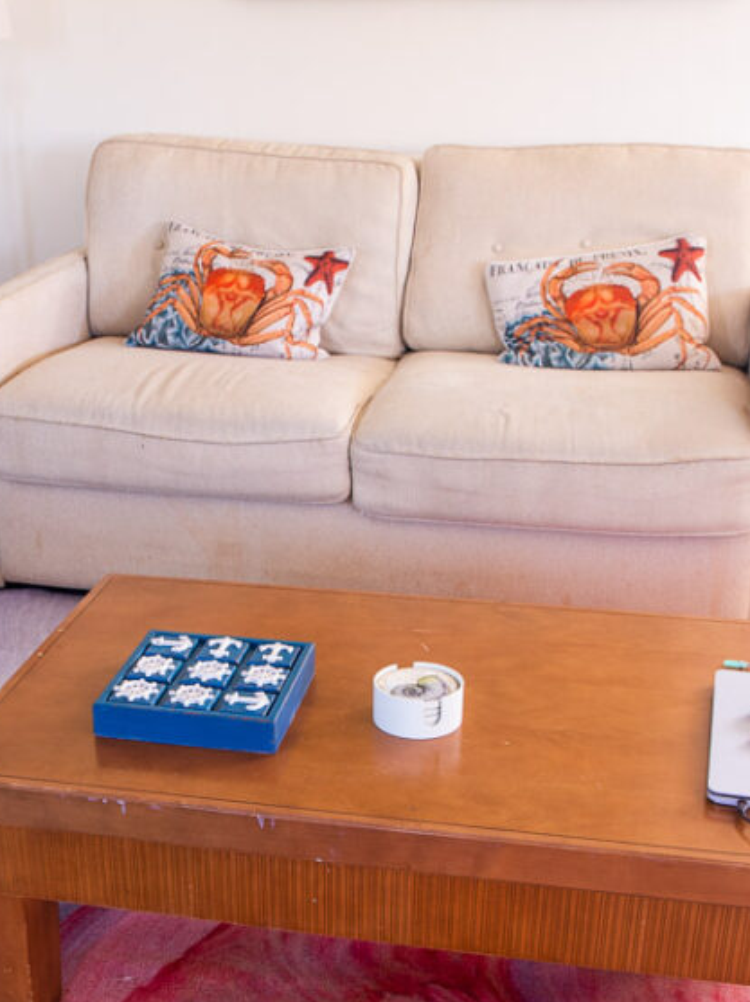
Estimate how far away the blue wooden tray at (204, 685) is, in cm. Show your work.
Edges: (108, 684), (303, 701)
Physical size ~ 24.3 cm
Size in pixels = sqrt((303 - 108)**2 + (701 - 684)**2) = 196 px
Focal length ~ 1380 px
Distance from the camera = focal length * physical size / size in pixels = 1380 * 24.3 / 196 = 171.1 cm
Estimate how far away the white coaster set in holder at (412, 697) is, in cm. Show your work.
Edges: (371, 701), (464, 701)
Physical size ~ 11.4 cm
Size in pixels = 464 - 371 = 93 px
Distance from the camera = focal length * physical size / size in pixels = 1380 * 11.4 / 93 = 169.2 cm
